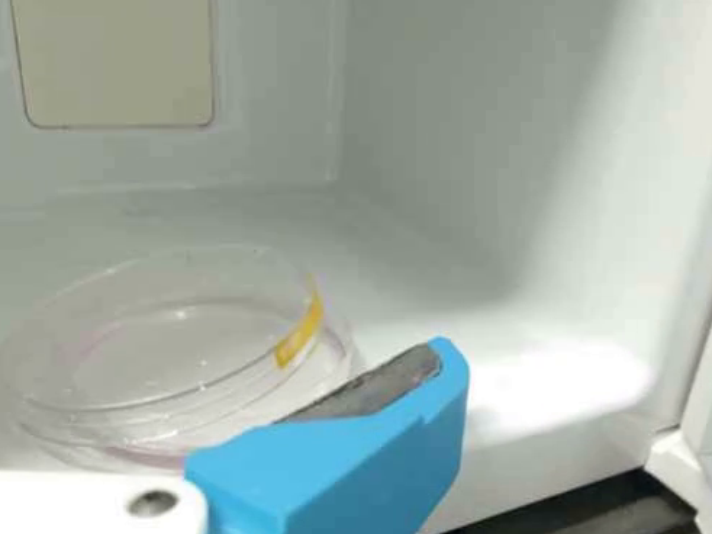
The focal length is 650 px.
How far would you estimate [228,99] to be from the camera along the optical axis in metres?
0.391

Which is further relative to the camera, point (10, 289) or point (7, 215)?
point (7, 215)

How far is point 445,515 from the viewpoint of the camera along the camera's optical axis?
0.199 metres

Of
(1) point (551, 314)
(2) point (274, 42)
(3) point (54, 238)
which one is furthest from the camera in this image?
(2) point (274, 42)

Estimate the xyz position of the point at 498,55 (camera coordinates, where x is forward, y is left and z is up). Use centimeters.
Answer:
(28.1, -6.1, 9.0)

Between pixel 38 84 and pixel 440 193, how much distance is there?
21.9 centimetres

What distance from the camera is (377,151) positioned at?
1.268ft

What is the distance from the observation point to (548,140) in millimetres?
256

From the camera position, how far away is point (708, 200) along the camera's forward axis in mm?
197

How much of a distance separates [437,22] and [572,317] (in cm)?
16.1

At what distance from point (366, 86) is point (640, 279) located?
0.221 meters

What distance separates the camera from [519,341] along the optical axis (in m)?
0.250

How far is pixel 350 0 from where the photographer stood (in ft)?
1.281

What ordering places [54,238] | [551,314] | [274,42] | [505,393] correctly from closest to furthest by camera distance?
1. [505,393]
2. [551,314]
3. [54,238]
4. [274,42]

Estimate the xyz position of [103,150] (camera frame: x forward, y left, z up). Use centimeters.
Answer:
(37.5, 14.4, 6.6)

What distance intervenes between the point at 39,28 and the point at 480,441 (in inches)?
11.90

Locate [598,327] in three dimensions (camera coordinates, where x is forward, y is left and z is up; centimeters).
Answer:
(23.8, -8.8, -2.2)

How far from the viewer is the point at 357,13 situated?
1.267ft

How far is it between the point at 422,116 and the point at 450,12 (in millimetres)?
52

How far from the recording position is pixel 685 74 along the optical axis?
0.651 ft

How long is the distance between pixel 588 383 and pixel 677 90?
3.87 inches

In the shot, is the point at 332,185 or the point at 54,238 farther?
the point at 332,185

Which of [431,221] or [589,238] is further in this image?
[431,221]
